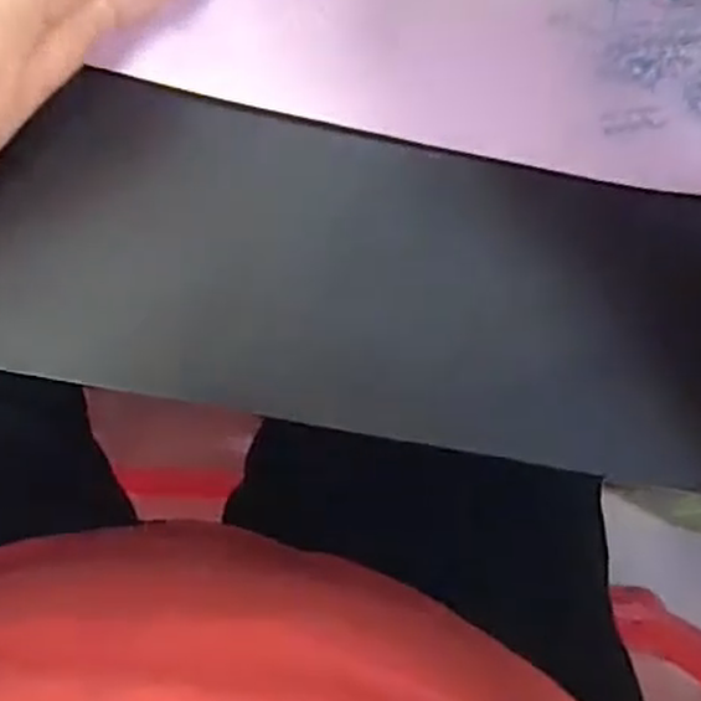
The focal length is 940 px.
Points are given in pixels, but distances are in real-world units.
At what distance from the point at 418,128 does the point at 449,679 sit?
0.170 metres

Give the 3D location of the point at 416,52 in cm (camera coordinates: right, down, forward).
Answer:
(1.9, -9.1, 29.5)

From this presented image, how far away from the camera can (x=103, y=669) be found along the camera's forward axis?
25.1cm

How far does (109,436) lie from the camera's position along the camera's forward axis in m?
0.802

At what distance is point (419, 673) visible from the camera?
0.295 m

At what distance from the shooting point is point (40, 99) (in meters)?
0.220

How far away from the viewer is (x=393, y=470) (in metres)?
0.472

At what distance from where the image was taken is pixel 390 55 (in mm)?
293

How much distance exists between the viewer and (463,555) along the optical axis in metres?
0.467

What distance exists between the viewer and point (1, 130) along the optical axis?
0.721 feet

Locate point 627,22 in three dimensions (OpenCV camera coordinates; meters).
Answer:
(0.084, -0.101, 0.306)

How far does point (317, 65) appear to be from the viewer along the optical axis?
0.289 m

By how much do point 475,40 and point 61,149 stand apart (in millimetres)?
133

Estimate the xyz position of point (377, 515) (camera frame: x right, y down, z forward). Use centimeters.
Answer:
(1.2, 8.1, 46.9)
